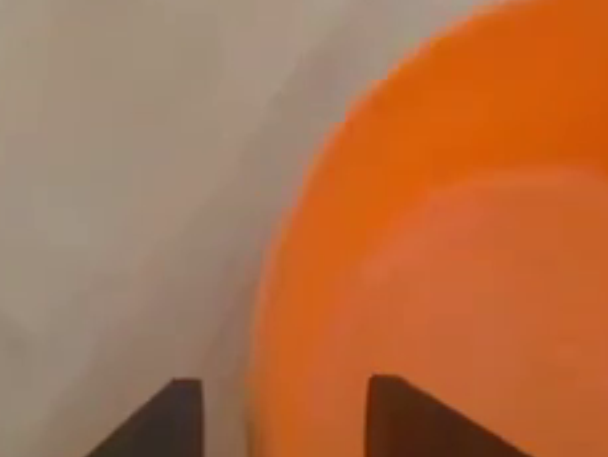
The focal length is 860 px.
Input: Can you tell me which is farther away, the spot at pixel (242, 115) or the spot at pixel (604, 65)?
Output: The spot at pixel (242, 115) is deeper.
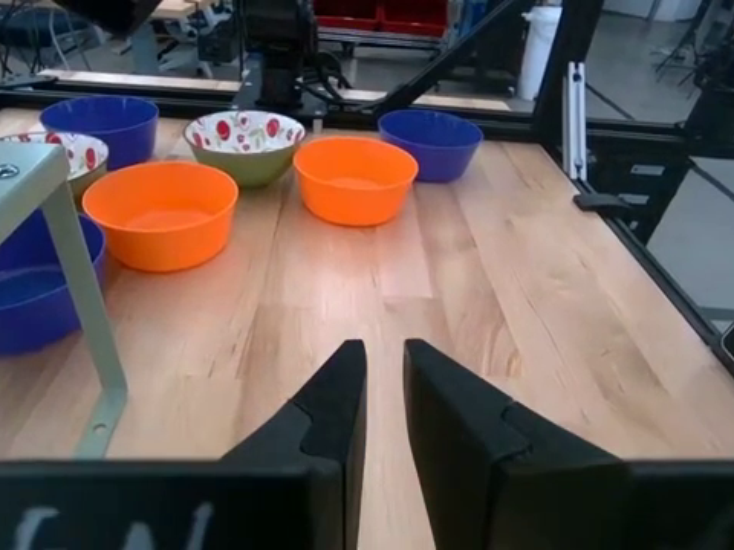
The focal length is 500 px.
Input: Can you tell me which is farther away, the spot at pixel (256, 313) or the spot at pixel (230, 72)?
Output: The spot at pixel (230, 72) is deeper.
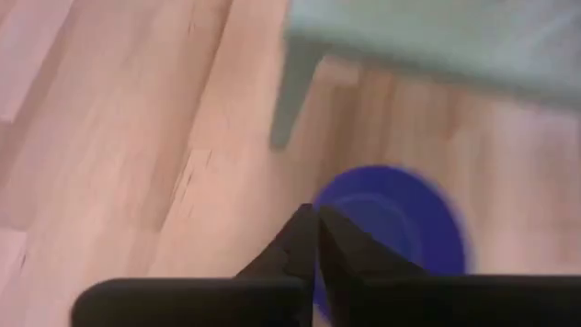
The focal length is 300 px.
Input: Can you tell me which is farther away, the spot at pixel (81, 229) or the spot at pixel (431, 54)?
Output: The spot at pixel (81, 229) is deeper.
